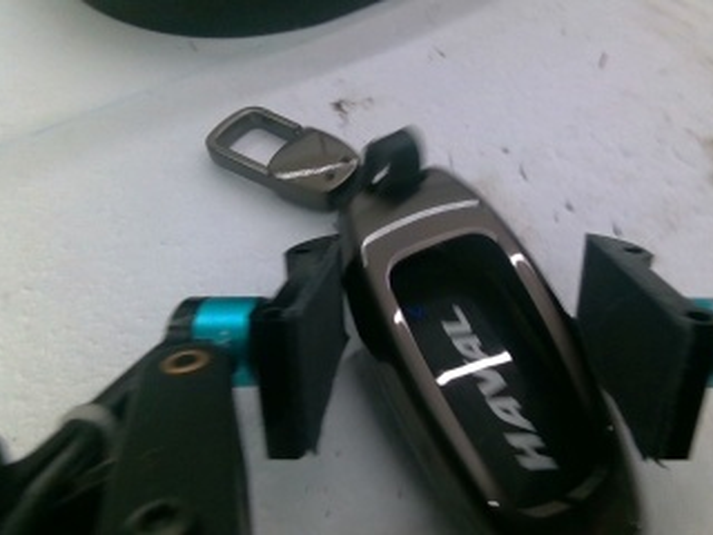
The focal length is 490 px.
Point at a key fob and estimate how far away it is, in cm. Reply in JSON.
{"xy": [462, 319], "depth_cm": 9.1}
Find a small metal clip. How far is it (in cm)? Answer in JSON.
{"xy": [308, 172], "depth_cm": 12.9}
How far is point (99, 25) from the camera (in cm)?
16.5
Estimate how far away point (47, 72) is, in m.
0.153
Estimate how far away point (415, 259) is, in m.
0.094
